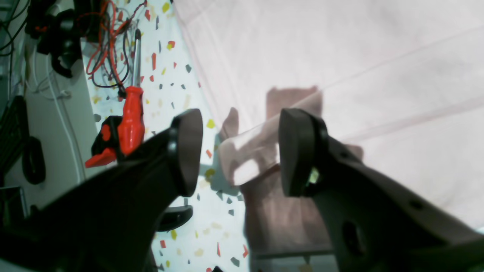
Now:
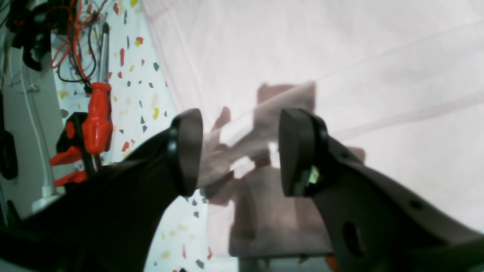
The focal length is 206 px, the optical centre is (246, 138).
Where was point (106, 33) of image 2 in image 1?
[138, 39]
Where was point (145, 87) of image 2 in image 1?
[177, 89]
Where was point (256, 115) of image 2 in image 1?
hidden
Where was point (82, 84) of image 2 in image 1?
[115, 89]
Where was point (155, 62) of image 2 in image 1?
[187, 64]
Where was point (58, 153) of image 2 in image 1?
[94, 156]
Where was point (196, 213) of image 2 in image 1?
[230, 211]
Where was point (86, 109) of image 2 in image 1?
[120, 113]
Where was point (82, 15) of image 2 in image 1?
[114, 23]
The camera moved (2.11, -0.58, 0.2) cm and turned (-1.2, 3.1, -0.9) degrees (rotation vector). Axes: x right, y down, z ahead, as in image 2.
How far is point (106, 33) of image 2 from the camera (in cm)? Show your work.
Match in image 1: (138, 39)
Lens distortion: small
With the camera's turn undone = (138, 39) rotated by (1.2, -3.1, 0.9) degrees = (124, 29)
Parallax in x = 124 - 106 = 18 px
Pixels from centre = 124 - 246 = -122 px
Depth = (focal length * move right - pixels from centre * move ahead) / parallax = (206 * 2.11 - (-122) * 0.2) / 18 = (434.66 - (-24.4)) / 18 = 459.06 / 18 = 25.5 cm
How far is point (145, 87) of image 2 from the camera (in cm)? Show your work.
Match in image 1: (177, 89)
Lens distortion: small
With the camera's turn undone = (177, 89) rotated by (1.2, -3.1, 0.9) degrees = (165, 82)
Parallax in x = 165 - 145 = 20 px
Pixels from centre = 165 - 246 = -81 px
Depth = (focal length * move right - pixels from centre * move ahead) / parallax = (206 * 2.11 - (-81) * 0.2) / 20 = (434.66 - (-16.2)) / 20 = 450.86 / 20 = 22.5 cm
